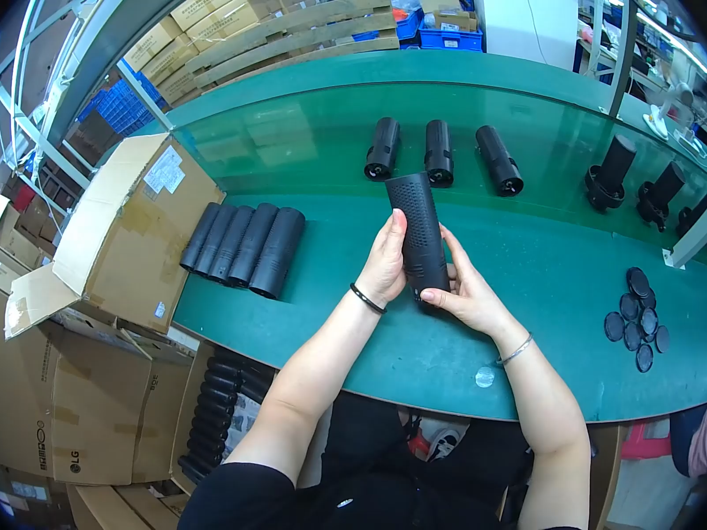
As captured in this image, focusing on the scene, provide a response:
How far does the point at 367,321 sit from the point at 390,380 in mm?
98

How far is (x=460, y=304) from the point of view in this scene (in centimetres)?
30.9

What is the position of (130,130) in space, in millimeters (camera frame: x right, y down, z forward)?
(-1831, -1122, 1464)

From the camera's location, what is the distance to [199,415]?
32.13 inches

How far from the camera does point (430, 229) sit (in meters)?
0.314

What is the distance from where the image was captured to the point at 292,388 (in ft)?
1.060

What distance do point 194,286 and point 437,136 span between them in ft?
1.983

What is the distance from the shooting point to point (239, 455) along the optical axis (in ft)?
0.706

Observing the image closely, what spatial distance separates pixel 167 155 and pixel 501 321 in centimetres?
65.5

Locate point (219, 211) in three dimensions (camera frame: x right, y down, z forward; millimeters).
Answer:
(-296, -120, 543)

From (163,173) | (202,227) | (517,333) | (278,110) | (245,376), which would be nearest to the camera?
(517,333)

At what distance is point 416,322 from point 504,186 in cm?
30.0

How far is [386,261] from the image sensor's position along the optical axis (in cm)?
32.5

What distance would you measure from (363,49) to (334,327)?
1172 mm

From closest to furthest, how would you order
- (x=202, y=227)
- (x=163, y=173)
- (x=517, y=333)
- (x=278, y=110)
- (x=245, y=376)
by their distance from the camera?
1. (x=517, y=333)
2. (x=163, y=173)
3. (x=202, y=227)
4. (x=245, y=376)
5. (x=278, y=110)

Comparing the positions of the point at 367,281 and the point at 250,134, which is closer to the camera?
the point at 367,281

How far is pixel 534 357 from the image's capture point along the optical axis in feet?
0.855

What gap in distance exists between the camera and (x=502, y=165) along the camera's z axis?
1.397ft

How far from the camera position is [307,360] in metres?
0.336

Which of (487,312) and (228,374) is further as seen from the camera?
(228,374)

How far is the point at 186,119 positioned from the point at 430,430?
6.004ft

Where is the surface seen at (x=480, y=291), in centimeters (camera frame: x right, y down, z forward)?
(15.6, 3.2, 30.8)

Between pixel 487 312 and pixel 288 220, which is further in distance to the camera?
pixel 288 220
